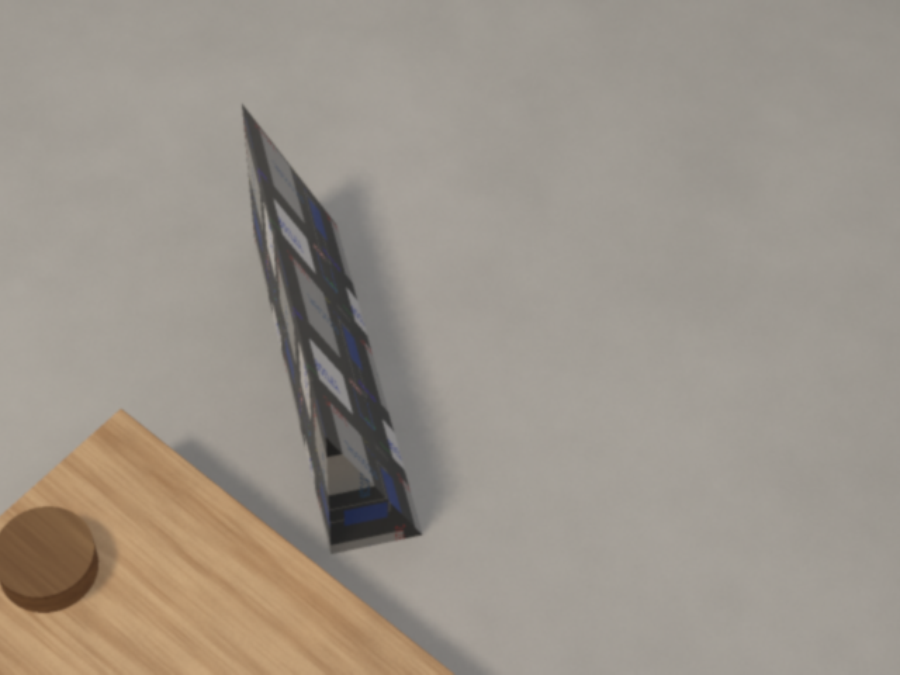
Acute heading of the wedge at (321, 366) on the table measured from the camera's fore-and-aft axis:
17 degrees
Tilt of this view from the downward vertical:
34 degrees
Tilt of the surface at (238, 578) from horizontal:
0 degrees
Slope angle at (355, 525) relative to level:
90 degrees
